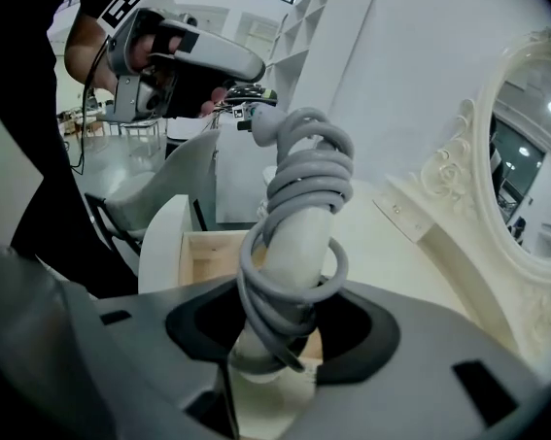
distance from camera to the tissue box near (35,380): Not in this picture.
